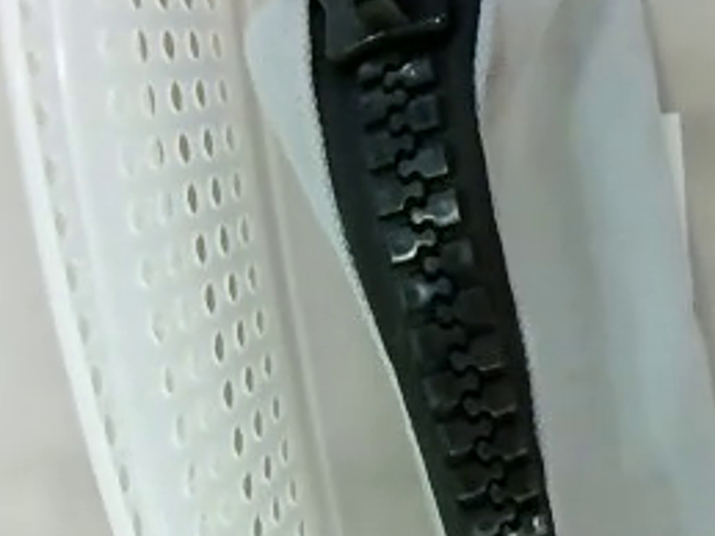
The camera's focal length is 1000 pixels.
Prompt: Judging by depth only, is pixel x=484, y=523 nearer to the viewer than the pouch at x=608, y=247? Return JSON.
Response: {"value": true}

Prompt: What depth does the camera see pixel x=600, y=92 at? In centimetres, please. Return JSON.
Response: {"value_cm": 22.3}

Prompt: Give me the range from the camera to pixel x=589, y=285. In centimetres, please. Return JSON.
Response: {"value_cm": 22.5}

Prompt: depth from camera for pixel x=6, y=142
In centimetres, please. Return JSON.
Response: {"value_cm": 28.6}

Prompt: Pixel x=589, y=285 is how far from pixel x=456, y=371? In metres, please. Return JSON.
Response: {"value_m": 0.064}

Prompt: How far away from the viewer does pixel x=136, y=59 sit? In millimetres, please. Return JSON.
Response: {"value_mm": 220}

